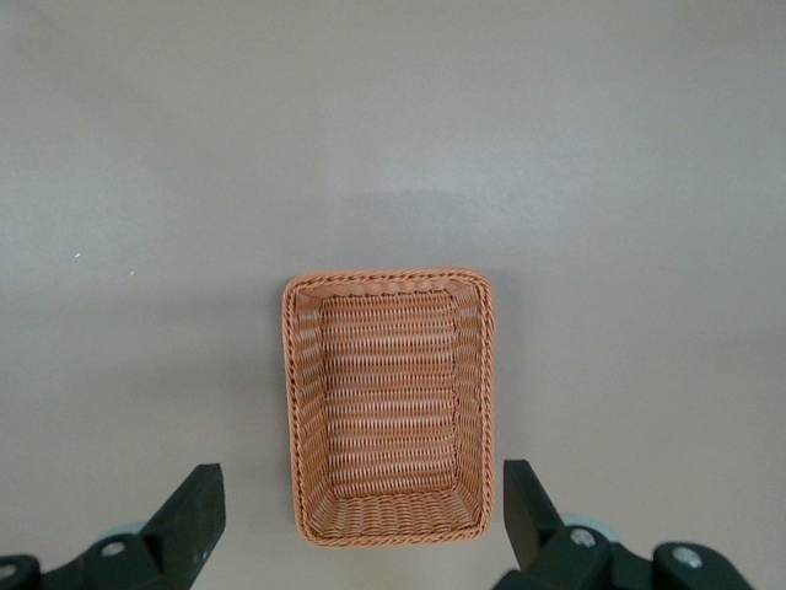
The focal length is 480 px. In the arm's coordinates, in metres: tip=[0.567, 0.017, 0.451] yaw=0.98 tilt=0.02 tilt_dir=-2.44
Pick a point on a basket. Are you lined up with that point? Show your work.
Basket: at (388, 349)
Where the gripper would land: (389, 305)
Offset right in the image ≈ -0.002 m
Offset up in the image ≈ -0.057 m
Image right, in the arm's axes = (cos(yaw), sin(yaw)) = (cos(0.98), sin(0.98)) = (0.557, 0.830)
Image up, in the arm's axes = (-sin(yaw), cos(yaw)) = (-0.830, 0.557)
Move = offset right × image right + offset up × image up = -0.002 × (0.557, 0.830) + (-0.057) × (-0.830, 0.557) = (0.046, -0.033) m
Goal = tip + move = (0.567, 0.017) + (0.046, -0.033) = (0.613, -0.016) m
Length of the move = √(0.046² + (-0.033)²) = 0.057 m
Lined up (within 0.02 m)? 0.057 ≥ 0.02, so no
